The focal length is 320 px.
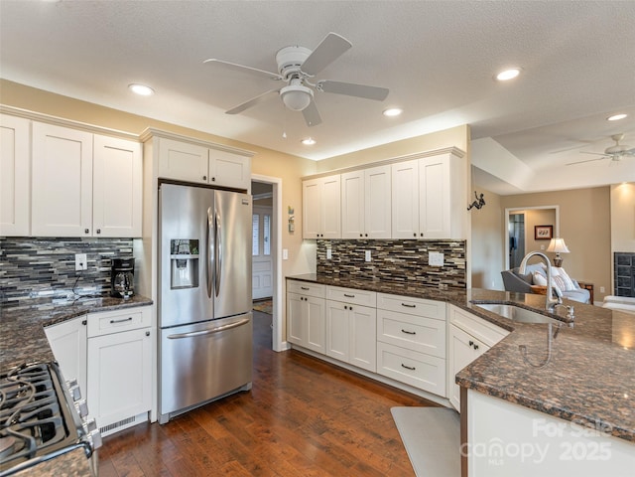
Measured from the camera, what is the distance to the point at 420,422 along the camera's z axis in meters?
2.48

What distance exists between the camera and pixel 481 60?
2055 millimetres

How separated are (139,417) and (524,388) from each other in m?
2.69

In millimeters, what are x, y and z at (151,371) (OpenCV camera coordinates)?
(-1312, 1046, 2500)

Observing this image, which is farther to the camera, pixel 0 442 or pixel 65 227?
pixel 65 227

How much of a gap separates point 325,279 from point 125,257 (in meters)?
2.11

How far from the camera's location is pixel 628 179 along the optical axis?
6.26 metres

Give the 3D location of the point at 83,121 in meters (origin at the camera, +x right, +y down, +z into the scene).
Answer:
(-1.97, -0.98, 2.67)

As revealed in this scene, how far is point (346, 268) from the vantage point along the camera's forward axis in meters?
4.19

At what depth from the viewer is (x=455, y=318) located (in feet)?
8.45

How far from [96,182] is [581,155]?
286 inches

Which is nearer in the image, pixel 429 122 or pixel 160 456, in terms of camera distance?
pixel 160 456

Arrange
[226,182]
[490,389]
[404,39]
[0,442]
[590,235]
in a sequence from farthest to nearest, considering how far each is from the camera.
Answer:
[590,235] > [226,182] > [404,39] > [490,389] > [0,442]

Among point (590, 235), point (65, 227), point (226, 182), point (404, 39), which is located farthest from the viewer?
point (590, 235)

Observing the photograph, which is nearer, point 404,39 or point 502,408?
point 502,408

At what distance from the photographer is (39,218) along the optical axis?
226cm

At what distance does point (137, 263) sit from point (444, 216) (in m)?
2.86

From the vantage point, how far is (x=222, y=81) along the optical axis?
234 centimetres

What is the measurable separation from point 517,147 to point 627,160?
301 centimetres

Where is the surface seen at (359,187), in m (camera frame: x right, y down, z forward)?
(0.50, -0.60, 3.74)

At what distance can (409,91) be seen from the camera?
2.51 m

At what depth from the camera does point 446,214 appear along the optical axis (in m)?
3.02

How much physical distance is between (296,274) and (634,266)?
6783mm
